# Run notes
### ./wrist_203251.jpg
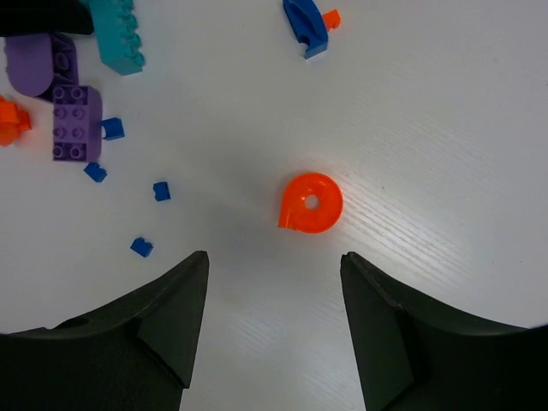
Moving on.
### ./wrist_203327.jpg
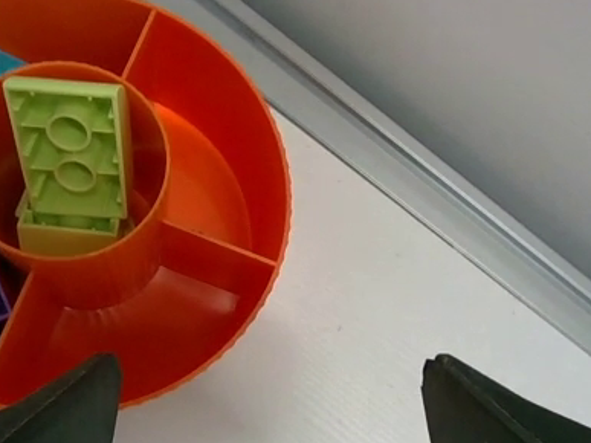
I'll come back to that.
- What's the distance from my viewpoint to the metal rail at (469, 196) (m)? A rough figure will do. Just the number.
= 0.36
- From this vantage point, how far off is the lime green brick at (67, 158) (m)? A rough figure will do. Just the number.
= 0.17
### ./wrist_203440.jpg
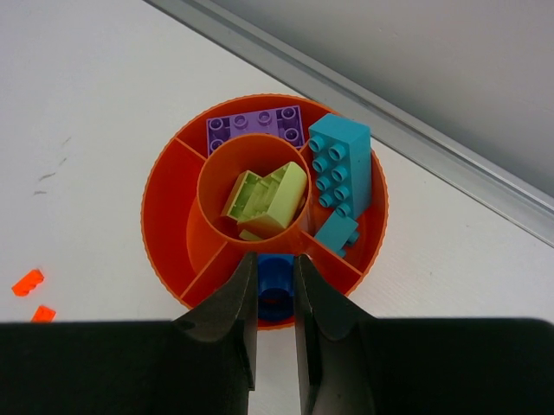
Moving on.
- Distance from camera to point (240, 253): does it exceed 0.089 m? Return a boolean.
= true
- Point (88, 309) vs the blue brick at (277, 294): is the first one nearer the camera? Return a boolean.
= false
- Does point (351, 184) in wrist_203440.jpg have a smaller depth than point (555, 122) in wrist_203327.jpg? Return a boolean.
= true
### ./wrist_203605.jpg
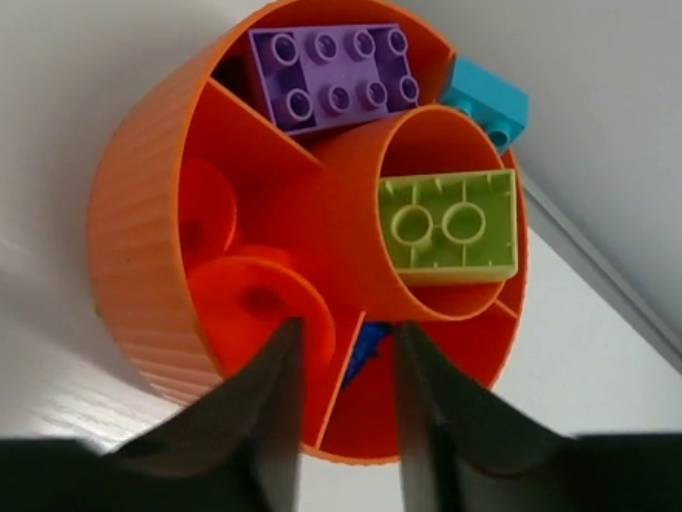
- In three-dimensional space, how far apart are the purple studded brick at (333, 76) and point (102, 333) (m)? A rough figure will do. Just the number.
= 0.12
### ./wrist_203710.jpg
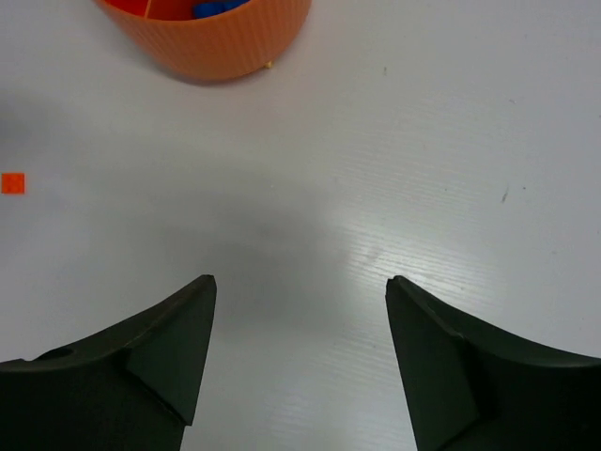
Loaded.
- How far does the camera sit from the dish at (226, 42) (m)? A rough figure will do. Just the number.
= 0.21
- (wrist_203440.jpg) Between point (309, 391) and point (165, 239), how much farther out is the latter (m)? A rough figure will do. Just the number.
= 0.15
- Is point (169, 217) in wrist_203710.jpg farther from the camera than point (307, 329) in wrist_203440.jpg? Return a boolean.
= true
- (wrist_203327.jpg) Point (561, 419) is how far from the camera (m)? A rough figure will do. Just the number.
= 0.10
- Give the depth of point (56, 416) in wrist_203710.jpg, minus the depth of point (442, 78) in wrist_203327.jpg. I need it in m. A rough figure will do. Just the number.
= -0.28
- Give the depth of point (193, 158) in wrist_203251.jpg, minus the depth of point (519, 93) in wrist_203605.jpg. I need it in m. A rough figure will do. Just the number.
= 0.07
